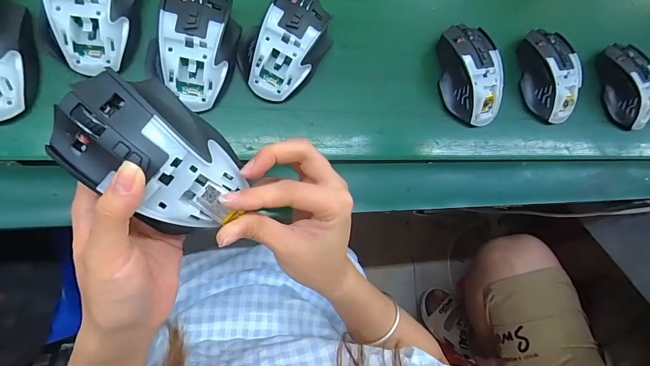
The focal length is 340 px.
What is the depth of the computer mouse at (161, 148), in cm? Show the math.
Edges: (63, 97), (228, 215)
Actual size ≈ 12.0 cm
Size in pixels = sqrt((228 - 63)^2 + (215 - 97)^2) = 203 px
Distance from the camera = focal length * actual size / size in pixels = 340 * 12.0 / 203 = 20.1 cm
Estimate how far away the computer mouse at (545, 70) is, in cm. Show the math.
Edges: (542, 28), (553, 124)
Actual size ≈ 11.7 cm
Size in pixels = sqrt((553 - 542)^2 + (124 - 28)^2) = 97 px
Distance from the camera = focal length * actual size / size in pixels = 340 * 11.7 / 97 = 41.0 cm
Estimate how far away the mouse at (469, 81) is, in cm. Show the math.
Edges: (465, 25), (472, 126)
Actual size ≈ 11.4 cm
Size in pixels = sqrt((472 - 465)^2 + (126 - 25)^2) = 101 px
Distance from the camera = focal length * actual size / size in pixels = 340 * 11.4 / 101 = 38.4 cm
